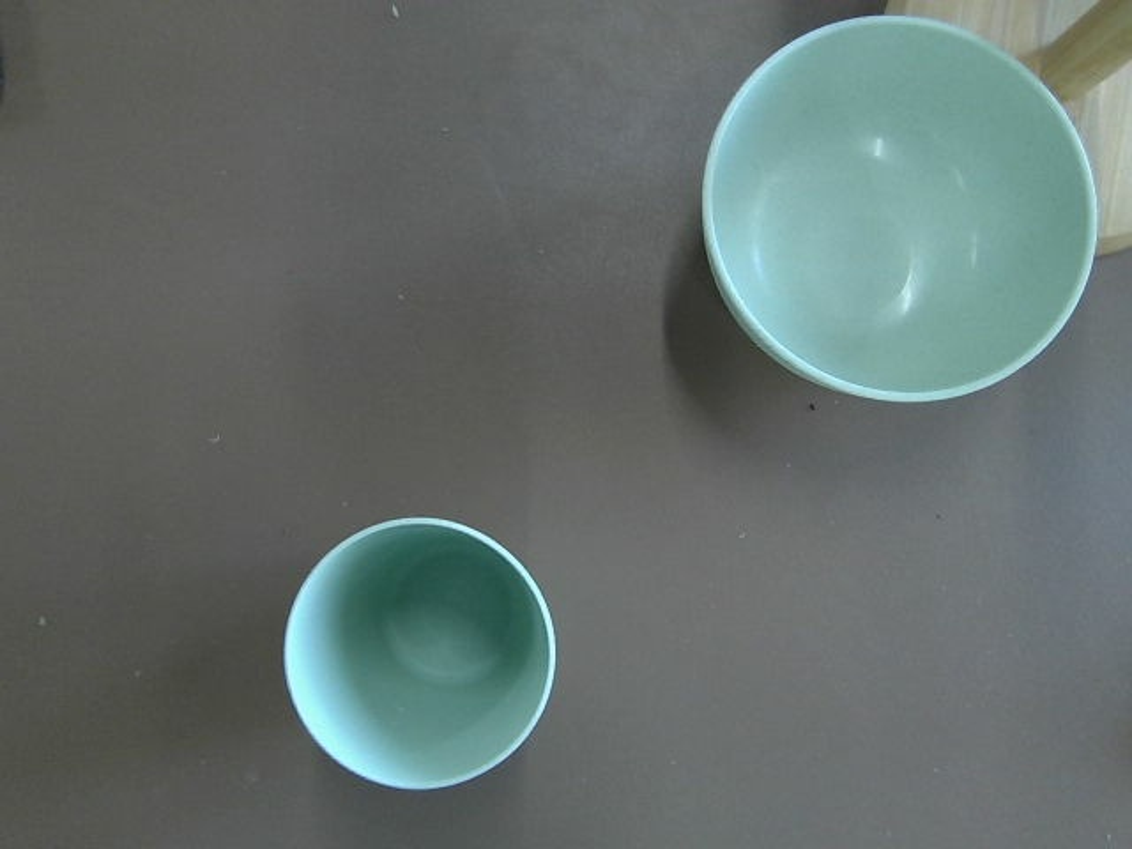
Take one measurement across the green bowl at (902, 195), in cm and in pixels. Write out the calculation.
True size ~ 13.5 cm
Edge pixels: (703, 208), (1095, 208)
Apparent size = 1095 - 703 = 392 px
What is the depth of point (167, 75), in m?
0.333
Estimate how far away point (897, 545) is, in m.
0.323
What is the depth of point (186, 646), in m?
0.314
